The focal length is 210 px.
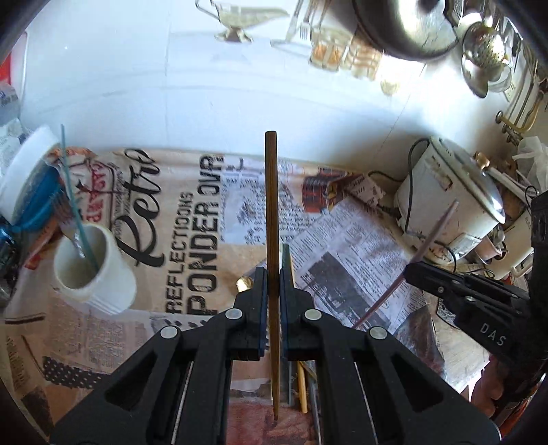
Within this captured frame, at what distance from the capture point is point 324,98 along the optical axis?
309mm

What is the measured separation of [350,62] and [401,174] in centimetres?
33.2

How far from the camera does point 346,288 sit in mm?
304

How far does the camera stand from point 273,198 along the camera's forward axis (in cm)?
11.2

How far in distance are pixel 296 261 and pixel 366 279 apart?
0.124 metres

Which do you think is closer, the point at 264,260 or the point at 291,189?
the point at 264,260

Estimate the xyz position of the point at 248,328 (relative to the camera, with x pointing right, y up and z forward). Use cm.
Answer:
(-1.0, -4.2, 7.3)

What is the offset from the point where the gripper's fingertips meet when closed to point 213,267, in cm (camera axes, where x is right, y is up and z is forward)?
(-8.5, -3.0, 14.9)

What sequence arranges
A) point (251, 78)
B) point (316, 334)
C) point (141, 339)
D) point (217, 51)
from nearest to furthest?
point (316, 334), point (141, 339), point (217, 51), point (251, 78)

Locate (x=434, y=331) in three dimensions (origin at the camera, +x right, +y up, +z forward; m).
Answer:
(0.287, -0.200, 0.257)

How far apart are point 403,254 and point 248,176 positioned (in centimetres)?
35.7

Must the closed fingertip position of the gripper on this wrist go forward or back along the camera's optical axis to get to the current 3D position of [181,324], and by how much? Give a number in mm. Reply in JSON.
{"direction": "forward", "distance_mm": 88}

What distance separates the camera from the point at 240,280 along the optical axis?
27.2cm

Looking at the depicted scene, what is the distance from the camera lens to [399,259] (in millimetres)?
363

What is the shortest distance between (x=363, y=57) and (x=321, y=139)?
0.600 ft

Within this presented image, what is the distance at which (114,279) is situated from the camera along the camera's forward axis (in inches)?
6.59

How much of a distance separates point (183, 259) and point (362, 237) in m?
0.319

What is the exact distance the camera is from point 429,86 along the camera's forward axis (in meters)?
0.277

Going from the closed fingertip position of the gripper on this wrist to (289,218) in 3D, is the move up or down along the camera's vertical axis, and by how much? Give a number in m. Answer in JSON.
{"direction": "up", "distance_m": 0.038}

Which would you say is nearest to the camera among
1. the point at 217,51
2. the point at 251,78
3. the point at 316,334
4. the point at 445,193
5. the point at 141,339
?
the point at 316,334

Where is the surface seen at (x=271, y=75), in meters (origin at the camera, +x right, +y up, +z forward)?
(-0.006, 0.223, 0.269)

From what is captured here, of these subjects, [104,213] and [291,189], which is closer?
[104,213]

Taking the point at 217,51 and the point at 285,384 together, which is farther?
the point at 217,51

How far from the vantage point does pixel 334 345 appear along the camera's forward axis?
0.061 meters

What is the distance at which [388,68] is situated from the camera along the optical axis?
0.258 metres

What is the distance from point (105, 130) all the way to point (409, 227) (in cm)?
63.4

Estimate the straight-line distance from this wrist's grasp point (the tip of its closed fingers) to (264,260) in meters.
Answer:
0.178
